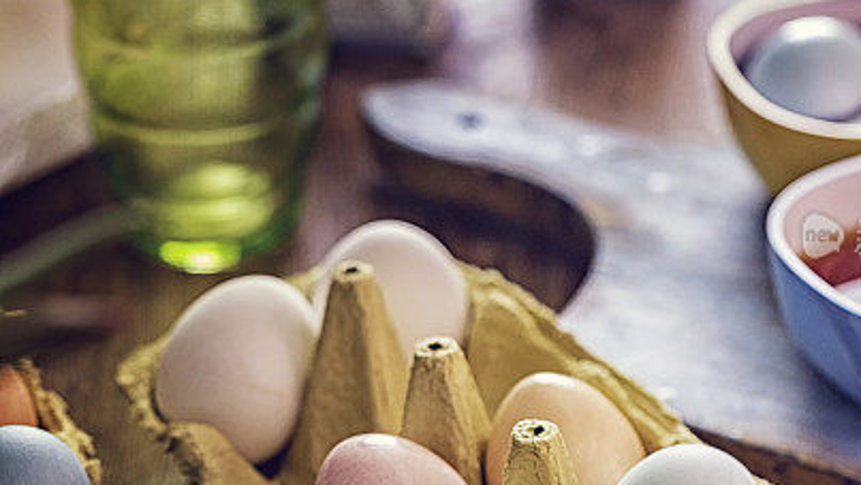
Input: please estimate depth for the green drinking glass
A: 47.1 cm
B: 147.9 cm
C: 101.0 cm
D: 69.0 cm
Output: C: 101.0 cm
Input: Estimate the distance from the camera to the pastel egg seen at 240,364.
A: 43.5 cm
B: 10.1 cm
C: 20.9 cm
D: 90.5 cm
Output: D: 90.5 cm
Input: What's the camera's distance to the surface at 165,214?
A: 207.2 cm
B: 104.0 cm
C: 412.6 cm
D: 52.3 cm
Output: B: 104.0 cm
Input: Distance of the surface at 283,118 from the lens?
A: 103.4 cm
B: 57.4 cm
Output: A: 103.4 cm
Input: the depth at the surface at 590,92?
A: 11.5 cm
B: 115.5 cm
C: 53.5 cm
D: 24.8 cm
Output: B: 115.5 cm
